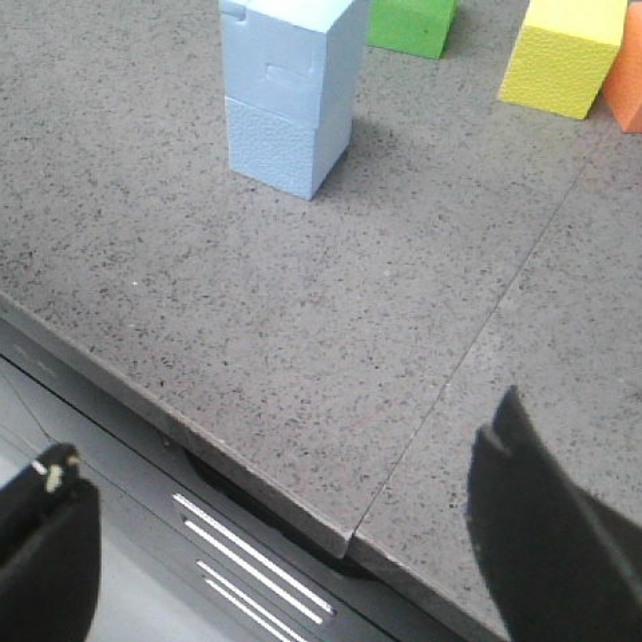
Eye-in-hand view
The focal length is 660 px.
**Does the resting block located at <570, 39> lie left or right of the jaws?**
right

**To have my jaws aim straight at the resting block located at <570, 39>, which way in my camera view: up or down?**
up

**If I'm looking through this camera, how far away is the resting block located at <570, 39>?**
approximately 16.5 inches

